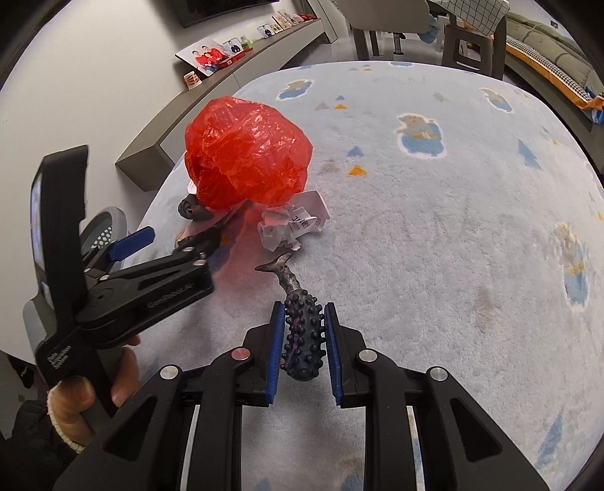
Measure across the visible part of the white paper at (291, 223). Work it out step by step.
True size ≈ 5.2 cm
Opposite edges: (261, 239), (326, 207)
Size in pixels = sqrt((326 - 261)^2 + (239 - 207)^2) = 72 px
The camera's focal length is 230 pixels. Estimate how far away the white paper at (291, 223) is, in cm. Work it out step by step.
Distance = focal length * true size / size in pixels = 230 * 5.2 / 72 = 16.6 cm
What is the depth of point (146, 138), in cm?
60.8
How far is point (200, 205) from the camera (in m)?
0.18
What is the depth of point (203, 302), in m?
0.18
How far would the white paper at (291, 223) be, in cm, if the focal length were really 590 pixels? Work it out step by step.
Distance = focal length * true size / size in pixels = 590 * 5.2 / 72 = 42.6 cm
